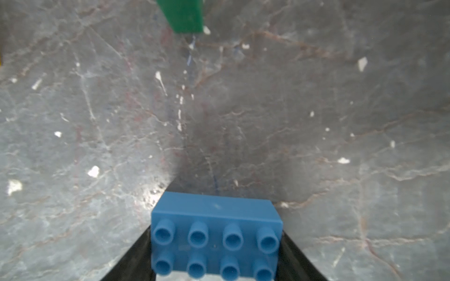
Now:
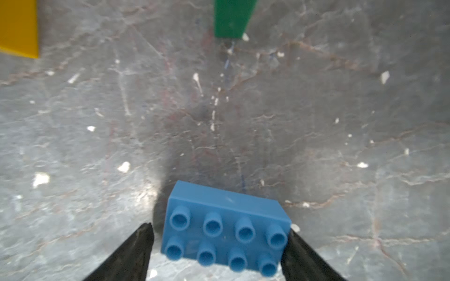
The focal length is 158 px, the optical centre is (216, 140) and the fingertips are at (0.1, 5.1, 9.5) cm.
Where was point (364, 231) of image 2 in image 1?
[350, 232]
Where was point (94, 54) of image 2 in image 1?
[55, 58]
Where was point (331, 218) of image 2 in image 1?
[312, 218]
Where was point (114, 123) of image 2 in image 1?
[80, 127]
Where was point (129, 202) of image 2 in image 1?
[102, 207]
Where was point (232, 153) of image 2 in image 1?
[202, 153]
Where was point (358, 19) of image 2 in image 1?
[328, 2]
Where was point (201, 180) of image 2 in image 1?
[172, 183]
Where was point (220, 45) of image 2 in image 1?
[181, 40]
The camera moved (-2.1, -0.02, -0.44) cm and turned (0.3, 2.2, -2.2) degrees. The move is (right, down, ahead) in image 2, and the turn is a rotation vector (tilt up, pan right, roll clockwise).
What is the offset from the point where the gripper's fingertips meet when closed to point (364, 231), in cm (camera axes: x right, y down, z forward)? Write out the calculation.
Match in image 1: (350, 232)
Lens distortion: small
Corrected for the turn = (350, 232) rotated by (-0.3, -2.2, 2.2) degrees = (337, 235)
Parallax in x = 337 - 364 = -27 px
Pixels from centre = 337 - 216 = 121 px
Depth = (focal length × move right - pixels from centre × move ahead) / parallax = (158 × (-2.1) - 121 × (-0.44)) / (-27) = (-331.8 - (-53.24)) / (-27) = -278.56 / (-27) = 10.3 cm
Right of the camera ≈ 9.7 cm
Down from the camera ≈ 5.6 cm
From the fingertips = (right, down, depth) - fingertips = (9.7, 5.6, 10.3) - (0.1, 5.1, 9.5) = (9.6, 0.5, 0.8) cm
If I closed now, would that point be between the fingertips? no
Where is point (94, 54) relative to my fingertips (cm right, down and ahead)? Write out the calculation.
Match in image 1: (55, 58)
Lens distortion: small
Corrected for the turn = (55, 58) rotated by (-0.3, -2.2, 2.2) degrees = (46, 49)
Parallax in x = 46 - 94 = -48 px
Pixels from centre = 46 - 216 = -170 px
Depth = (focal length × move right - pixels from centre × move ahead) / parallax = (158 × (-2.1) - (-170) × (-0.44)) / (-48) = (-331.8 - 74.8) / (-48) = -406.6 / (-48) = 8.5 cm
Right of the camera ≈ -6.5 cm
Down from the camera ≈ -4.3 cm
From the fingertips = (right, down, depth) - fingertips = (-6.5, -4.3, 8.5) - (0.1, 5.1, 9.5) = (-6.6, -9.4, -1.0) cm
If I closed now, would that point be between the fingertips? no
